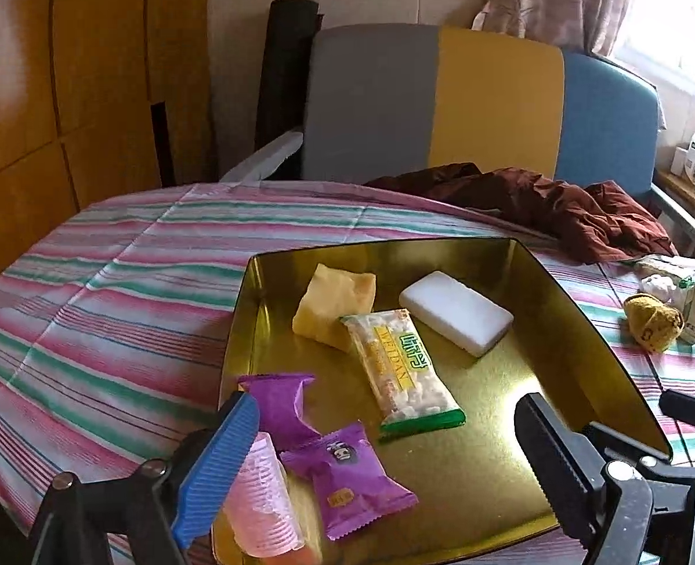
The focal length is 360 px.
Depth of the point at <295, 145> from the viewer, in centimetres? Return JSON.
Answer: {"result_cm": 97.2}
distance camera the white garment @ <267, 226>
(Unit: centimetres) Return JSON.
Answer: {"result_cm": null}
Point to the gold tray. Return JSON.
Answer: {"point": [579, 319]}
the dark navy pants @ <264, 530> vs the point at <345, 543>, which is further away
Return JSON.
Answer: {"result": null}
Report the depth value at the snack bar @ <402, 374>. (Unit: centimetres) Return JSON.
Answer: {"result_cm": 24.3}
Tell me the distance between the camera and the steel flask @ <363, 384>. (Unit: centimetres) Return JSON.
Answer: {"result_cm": null}
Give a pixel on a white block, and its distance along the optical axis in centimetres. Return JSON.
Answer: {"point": [457, 319], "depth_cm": 29.9}
